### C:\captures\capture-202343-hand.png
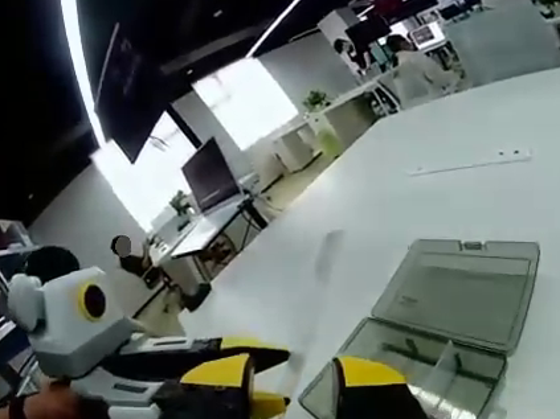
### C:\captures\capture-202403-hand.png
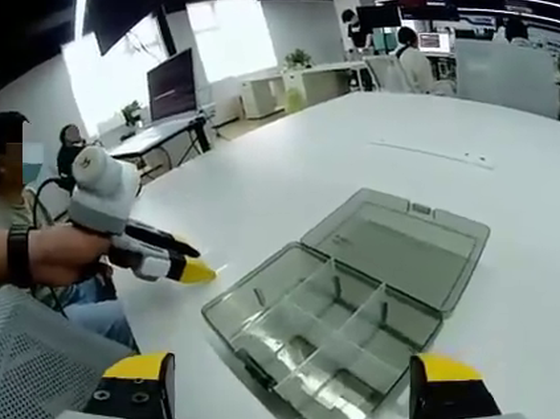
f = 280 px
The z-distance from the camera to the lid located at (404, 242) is 25 cm.
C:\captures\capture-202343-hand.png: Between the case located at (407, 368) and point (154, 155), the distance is 449 cm.
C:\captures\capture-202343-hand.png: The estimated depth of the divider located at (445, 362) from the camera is 17 cm.
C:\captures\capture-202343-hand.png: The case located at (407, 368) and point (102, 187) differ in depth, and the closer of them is the case located at (407, 368).
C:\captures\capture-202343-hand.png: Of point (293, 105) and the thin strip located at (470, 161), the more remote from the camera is point (293, 105).
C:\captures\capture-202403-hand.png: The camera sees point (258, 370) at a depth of 16 cm.
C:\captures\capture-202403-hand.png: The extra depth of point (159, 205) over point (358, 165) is 8 cm.
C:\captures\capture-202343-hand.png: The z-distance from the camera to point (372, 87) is 339 cm.
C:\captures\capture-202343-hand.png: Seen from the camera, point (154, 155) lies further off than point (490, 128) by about 355 cm.
